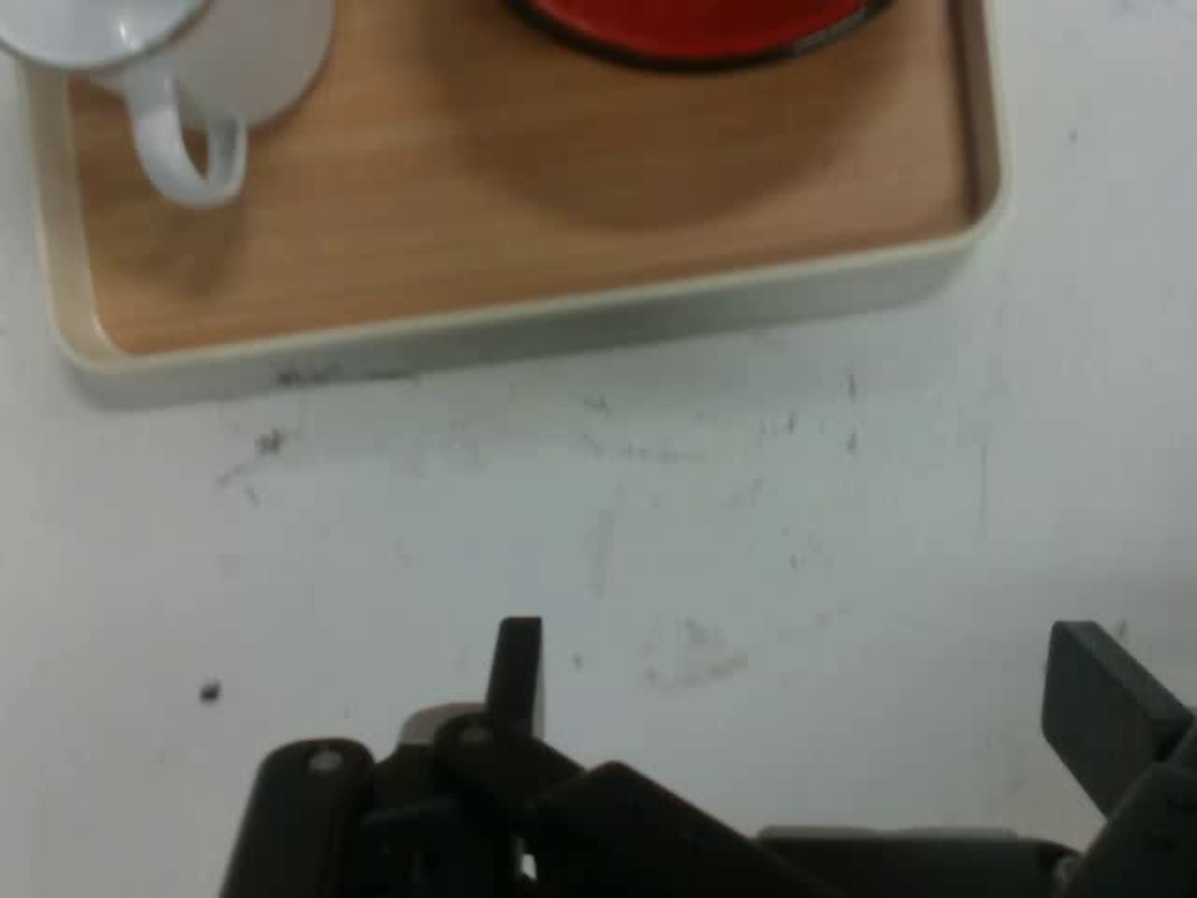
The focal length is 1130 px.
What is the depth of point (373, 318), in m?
0.371
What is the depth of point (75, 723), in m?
0.388
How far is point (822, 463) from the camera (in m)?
0.352
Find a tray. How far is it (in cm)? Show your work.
Location: (472, 173)
Edge pixels: (42, 206), (996, 100)
Span in pixels = sqrt((996 - 42)^2 + (206 - 100)^2) = 960 px
True span: about 30.4 cm
Distance = focal length * true span / span in pixels = 1130 * 30.4 / 960 = 35.8 cm
